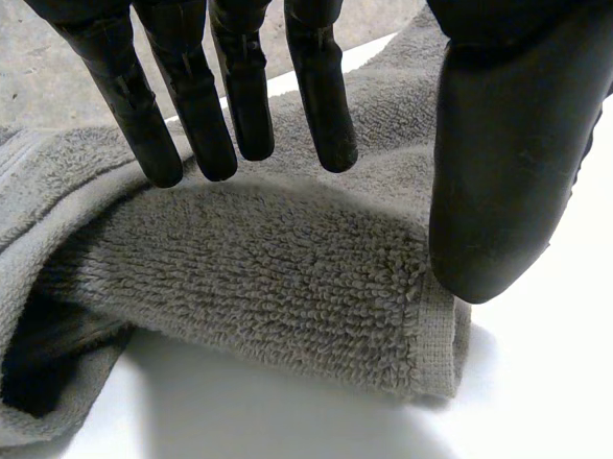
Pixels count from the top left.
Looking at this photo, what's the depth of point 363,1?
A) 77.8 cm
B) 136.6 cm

A

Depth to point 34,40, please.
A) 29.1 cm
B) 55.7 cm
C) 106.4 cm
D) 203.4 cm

B

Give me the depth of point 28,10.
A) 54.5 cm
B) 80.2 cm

A

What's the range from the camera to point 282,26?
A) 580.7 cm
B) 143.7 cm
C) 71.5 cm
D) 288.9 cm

C

